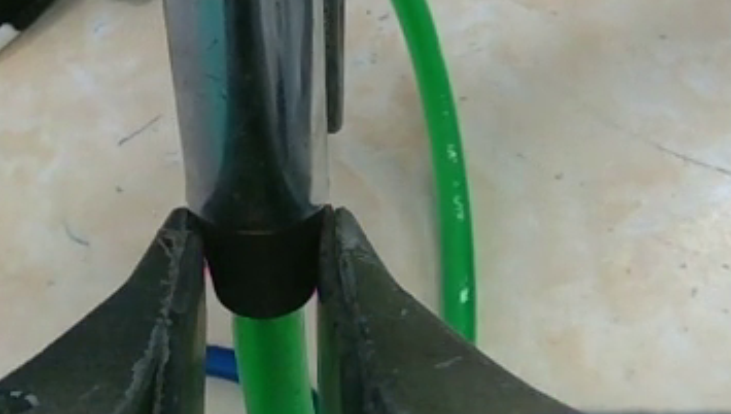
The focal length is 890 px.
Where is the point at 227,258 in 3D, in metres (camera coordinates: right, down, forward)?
(-0.021, 0.008, 0.133)

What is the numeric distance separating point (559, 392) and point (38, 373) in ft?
0.866

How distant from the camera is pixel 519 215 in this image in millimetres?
348

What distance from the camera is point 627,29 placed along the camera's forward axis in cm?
36.7

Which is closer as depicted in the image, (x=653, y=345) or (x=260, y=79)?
(x=260, y=79)

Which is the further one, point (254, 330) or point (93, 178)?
point (93, 178)

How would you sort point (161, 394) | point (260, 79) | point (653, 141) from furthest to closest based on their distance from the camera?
point (653, 141) > point (260, 79) > point (161, 394)

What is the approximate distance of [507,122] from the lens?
1.189 feet

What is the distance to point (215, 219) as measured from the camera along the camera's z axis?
0.429ft

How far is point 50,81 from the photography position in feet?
1.364

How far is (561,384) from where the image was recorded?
324 millimetres

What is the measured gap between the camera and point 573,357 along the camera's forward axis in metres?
0.326

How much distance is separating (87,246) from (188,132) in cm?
27.4

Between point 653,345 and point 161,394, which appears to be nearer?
point 161,394

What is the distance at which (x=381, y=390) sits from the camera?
0.082 m

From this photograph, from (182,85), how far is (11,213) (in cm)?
30.7

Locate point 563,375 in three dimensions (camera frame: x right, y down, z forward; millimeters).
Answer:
(67, 57, 325)

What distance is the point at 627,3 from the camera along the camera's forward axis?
37.1cm

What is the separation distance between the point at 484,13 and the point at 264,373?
27.1 centimetres

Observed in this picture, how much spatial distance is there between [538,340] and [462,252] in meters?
0.041

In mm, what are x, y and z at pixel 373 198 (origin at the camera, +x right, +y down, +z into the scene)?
(2, -4, 362)

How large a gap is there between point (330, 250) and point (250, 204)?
13 millimetres

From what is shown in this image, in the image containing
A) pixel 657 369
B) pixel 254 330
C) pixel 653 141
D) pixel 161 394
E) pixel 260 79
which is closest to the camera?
pixel 161 394
